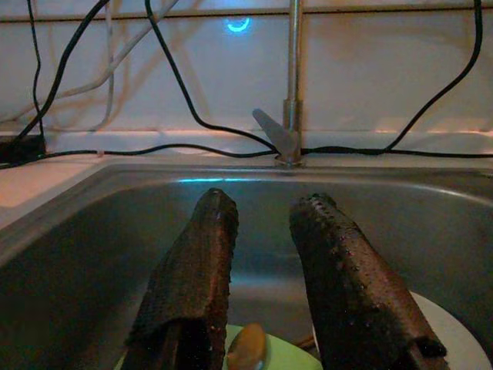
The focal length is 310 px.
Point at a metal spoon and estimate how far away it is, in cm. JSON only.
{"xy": [247, 352], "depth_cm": 32.4}
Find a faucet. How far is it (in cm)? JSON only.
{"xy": [285, 136], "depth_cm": 38.7}
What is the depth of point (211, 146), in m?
0.477
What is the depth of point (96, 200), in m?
0.352
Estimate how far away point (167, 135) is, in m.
0.486
